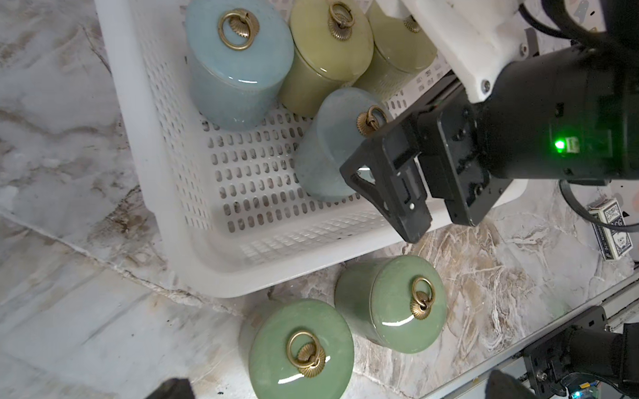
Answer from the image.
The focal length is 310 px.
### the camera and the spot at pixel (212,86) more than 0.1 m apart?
Yes.

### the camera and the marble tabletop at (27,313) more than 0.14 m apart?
Yes.

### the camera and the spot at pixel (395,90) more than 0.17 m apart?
Yes.

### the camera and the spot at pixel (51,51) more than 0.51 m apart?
No.

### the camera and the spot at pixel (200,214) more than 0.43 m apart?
No.

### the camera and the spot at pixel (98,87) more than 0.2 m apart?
Yes.

